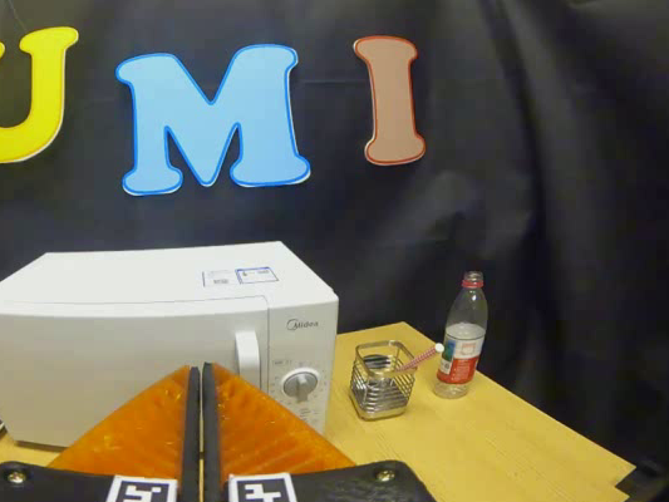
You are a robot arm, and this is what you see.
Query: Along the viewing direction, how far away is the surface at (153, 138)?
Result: 0.671 m
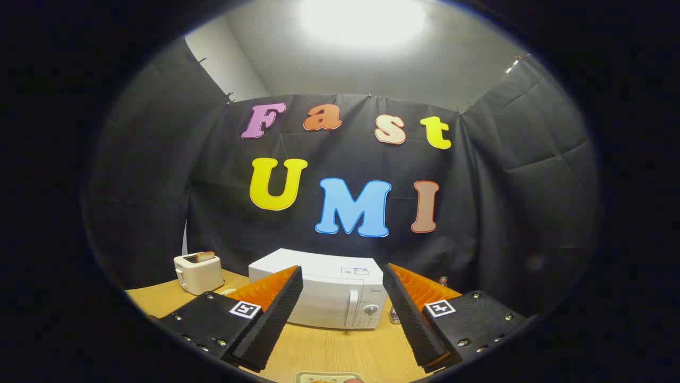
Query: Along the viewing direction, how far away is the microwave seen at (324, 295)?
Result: 0.385 m
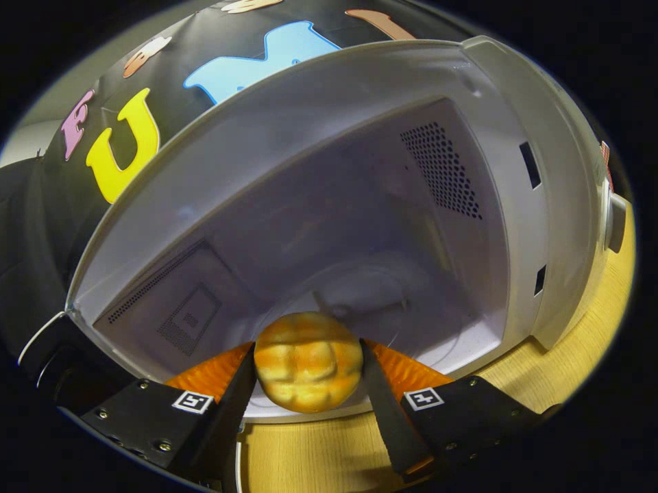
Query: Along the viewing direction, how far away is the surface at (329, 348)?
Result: 0.109 m
